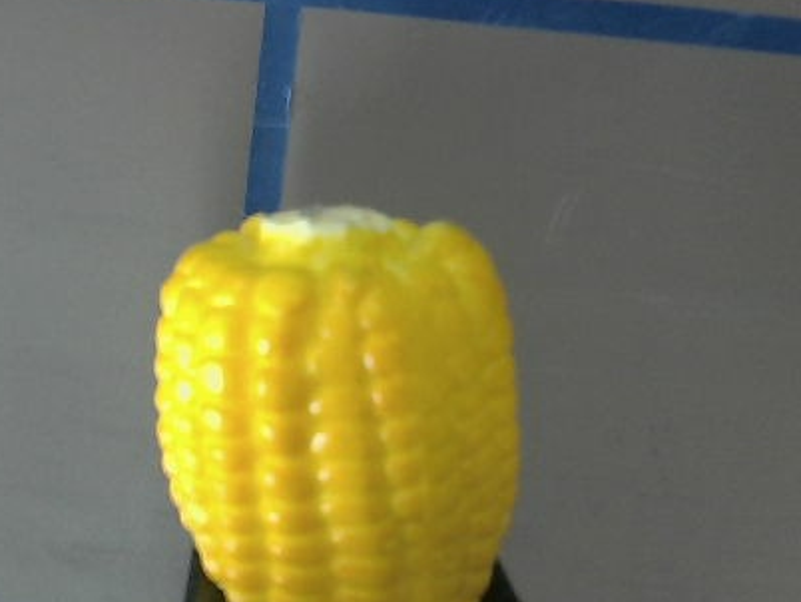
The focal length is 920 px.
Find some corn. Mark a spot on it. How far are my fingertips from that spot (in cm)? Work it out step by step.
Where the fingertips would meet: pixel (335, 575), depth: about 16.0 cm
Corn: pixel (335, 371), depth: about 12.0 cm
Ahead = object depth - fingertip depth = 12.0 - 16.0 = -4.0 cm
Right of the fingertips: about -0.3 cm
Down from the fingertips: about -4.1 cm
Straight-line distance = sqrt(ahead^2 + right^2 + down^2) = sqrt((-4.0)^2 + (-0.3)^2 + (-4.1)^2) = 5.7 cm
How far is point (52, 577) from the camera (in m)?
0.25
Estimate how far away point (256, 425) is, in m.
0.12
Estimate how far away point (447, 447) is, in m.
0.12
